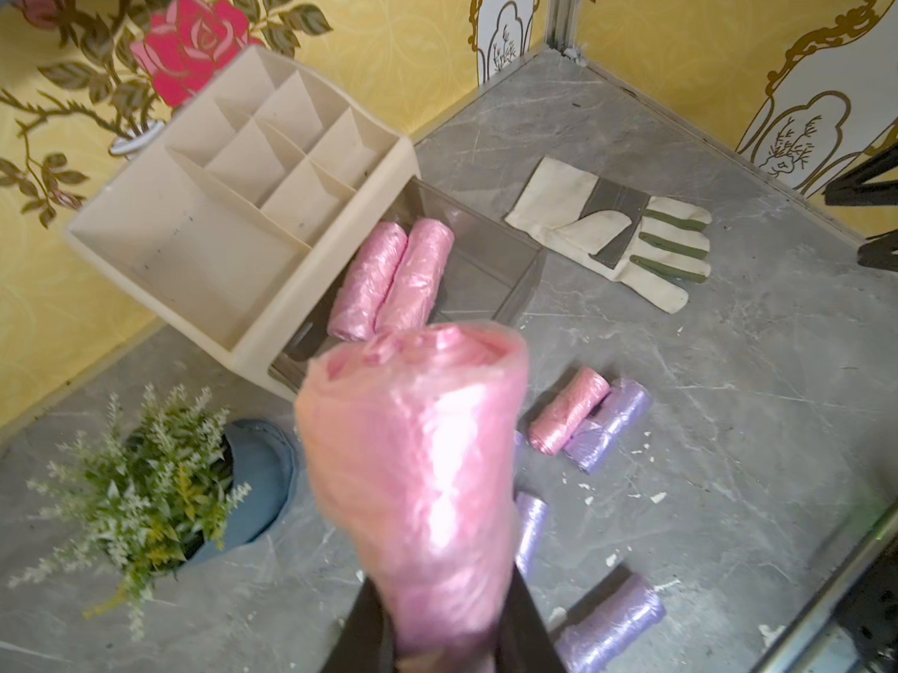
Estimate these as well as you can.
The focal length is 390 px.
Question: Which side of centre, left or right, is the only one the beige organizer at (282, 138) is present in?
Answer: Left.

Question: If the image were flipped horizontally, which would be further left, the stored lilac roll at (627, 403) or the pink roll at (404, 315)?
Answer: The stored lilac roll.

Question: Which sits closer to the frame's right border: the stored lilac roll at (627, 403) or the pink roll at (404, 315)?
Answer: The stored lilac roll.

Question: With col = 1 - int(2 * x / width), which index would the beige organizer at (282, 138) get, column 0 or column 1?
Answer: Column 1.

